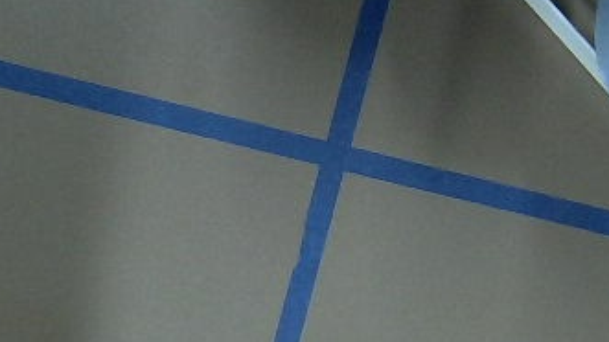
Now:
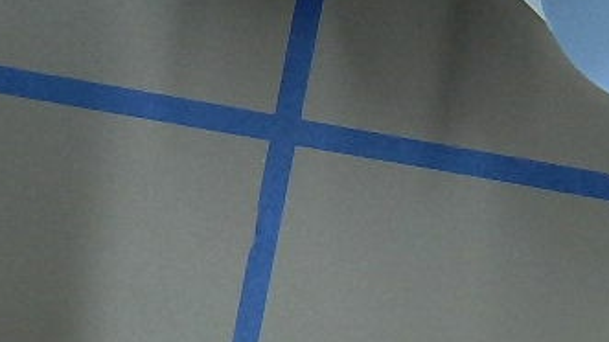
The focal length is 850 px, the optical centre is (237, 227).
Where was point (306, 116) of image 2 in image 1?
[356, 144]
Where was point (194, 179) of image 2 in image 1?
[244, 197]
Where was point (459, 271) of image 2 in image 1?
[491, 301]
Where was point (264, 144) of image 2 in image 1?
[313, 168]
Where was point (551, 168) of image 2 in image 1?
[584, 208]
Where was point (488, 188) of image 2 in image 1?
[524, 224]
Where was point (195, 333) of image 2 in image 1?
out of view
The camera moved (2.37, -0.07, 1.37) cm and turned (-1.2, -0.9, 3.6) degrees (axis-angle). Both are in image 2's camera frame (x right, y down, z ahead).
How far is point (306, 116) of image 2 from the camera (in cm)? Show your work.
Match in image 1: (356, 144)
Lens distortion: small
Corrected for the turn = (356, 144) rotated by (1.2, 0.9, -3.6) degrees = (364, 118)
Disparity in x = 364 - 306 = 58 px
Pixels from centre = 364 - 237 = 127 px
Depth = (focal length * move right - pixels from centre * move ahead) / disparity = (850 * 2.37 - 127 * 1.37) / 58 = (2014.5 - 173.99) / 58 = 1840.51 / 58 = 31.7 cm
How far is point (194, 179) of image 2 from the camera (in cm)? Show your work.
Match in image 1: (244, 197)
Lens distortion: small
Corrected for the turn = (244, 197) rotated by (1.2, 0.9, -3.6) degrees = (255, 178)
Disparity in x = 255 - 194 = 61 px
Pixels from centre = 255 - 237 = 18 px
Depth = (focal length * move right - pixels from centre * move ahead) / disparity = (850 * 2.37 - 18 * 1.37) / 61 = (2014.5 - 24.66) / 61 = 1989.84 / 61 = 32.6 cm
